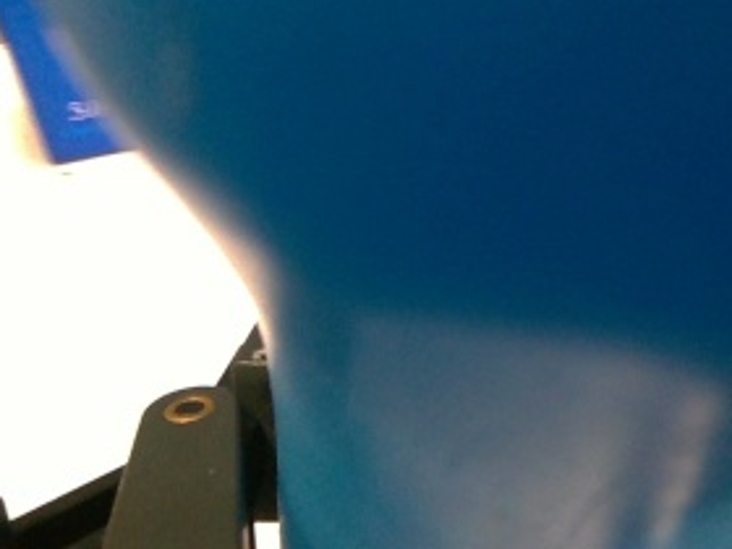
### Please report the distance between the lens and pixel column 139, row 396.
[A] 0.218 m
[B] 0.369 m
[A] 0.218 m

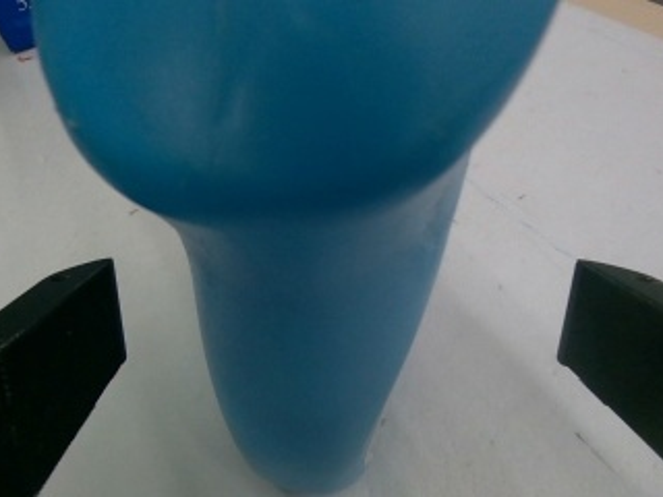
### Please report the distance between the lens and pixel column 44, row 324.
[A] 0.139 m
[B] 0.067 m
[B] 0.067 m

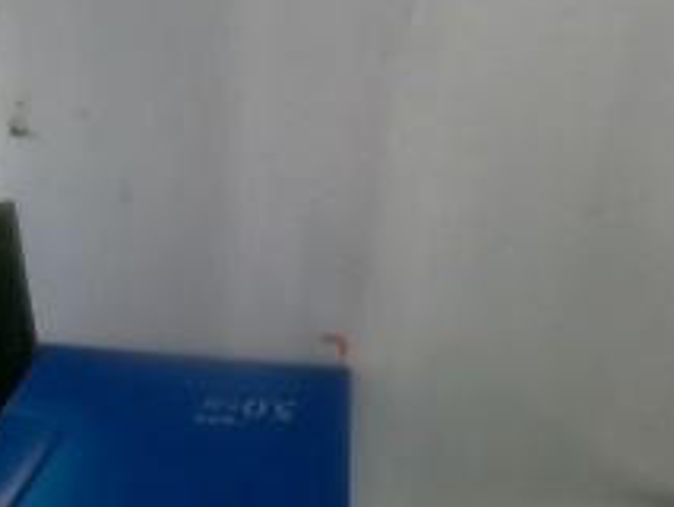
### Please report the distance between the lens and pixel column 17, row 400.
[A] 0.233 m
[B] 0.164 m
[A] 0.233 m

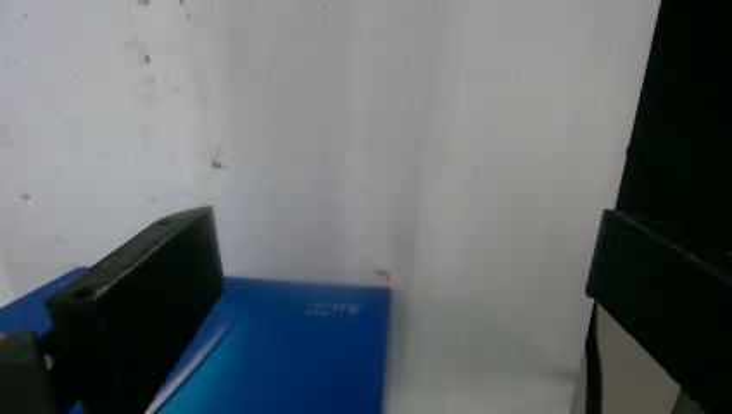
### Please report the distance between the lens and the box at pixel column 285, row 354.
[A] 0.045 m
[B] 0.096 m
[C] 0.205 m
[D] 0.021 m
[C] 0.205 m

